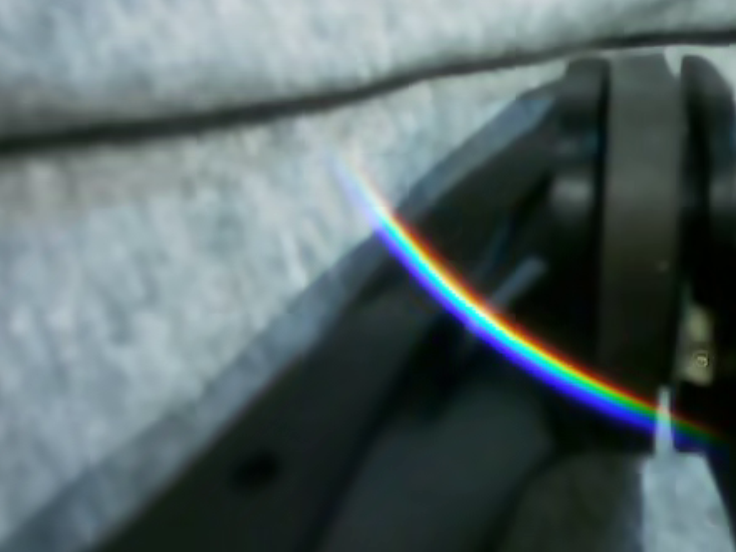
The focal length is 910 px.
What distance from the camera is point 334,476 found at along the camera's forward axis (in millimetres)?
69

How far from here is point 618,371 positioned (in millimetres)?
95

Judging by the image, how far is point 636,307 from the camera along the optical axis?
0.093 m

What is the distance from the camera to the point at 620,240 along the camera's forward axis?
92 millimetres

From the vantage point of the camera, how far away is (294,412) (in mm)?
75

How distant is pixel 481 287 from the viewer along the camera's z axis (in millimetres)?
88
